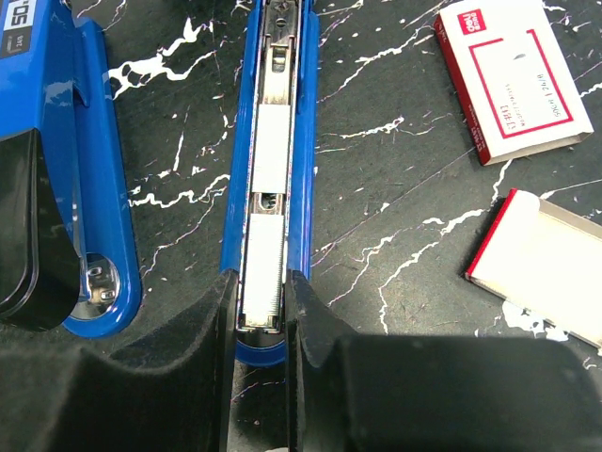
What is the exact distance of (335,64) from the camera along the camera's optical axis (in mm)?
185

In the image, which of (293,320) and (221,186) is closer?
(293,320)

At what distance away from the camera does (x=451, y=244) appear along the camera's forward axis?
0.541 feet

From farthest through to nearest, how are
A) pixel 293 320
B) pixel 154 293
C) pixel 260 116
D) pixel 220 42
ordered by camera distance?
1. pixel 220 42
2. pixel 154 293
3. pixel 260 116
4. pixel 293 320

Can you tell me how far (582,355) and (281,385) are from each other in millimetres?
112

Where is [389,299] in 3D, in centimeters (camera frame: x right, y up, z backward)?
(3.5, -2.9, -16.3)

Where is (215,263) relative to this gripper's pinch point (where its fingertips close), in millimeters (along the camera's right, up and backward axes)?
(-22, 3, -24)

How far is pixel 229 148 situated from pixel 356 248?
72 millimetres

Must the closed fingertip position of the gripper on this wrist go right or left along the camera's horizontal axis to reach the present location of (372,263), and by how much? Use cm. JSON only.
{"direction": "right", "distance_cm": 4.3}

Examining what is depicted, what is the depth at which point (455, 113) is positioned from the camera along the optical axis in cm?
17.5

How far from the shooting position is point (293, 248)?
0.149 meters

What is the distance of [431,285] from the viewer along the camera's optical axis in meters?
0.162

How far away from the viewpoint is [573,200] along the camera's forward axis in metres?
0.164

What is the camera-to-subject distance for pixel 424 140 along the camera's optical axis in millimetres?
174

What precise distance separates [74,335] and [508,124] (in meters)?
0.199

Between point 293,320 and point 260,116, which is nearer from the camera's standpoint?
point 293,320

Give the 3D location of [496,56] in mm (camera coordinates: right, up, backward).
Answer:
(78, 68, -167)

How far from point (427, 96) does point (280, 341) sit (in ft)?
0.392

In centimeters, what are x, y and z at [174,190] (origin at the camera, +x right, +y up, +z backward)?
(-5.7, 1.6, -18.0)

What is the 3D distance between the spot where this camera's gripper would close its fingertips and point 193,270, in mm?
40

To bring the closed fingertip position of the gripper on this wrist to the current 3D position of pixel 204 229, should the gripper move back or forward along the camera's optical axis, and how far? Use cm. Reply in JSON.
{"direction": "forward", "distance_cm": 2.7}

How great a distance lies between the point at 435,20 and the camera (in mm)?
178

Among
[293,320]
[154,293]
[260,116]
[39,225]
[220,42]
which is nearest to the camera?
[293,320]

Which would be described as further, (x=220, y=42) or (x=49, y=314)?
(x=220, y=42)

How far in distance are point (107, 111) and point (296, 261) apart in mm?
116

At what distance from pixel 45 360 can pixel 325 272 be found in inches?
5.46

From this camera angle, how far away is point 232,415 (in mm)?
159
